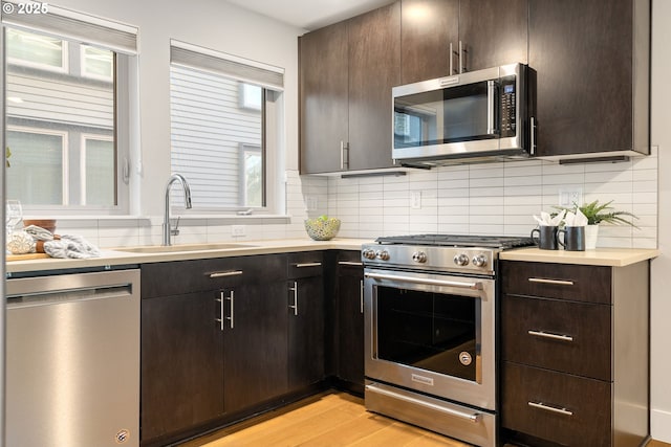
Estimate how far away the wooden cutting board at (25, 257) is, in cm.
203.6
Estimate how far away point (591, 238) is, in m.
2.447
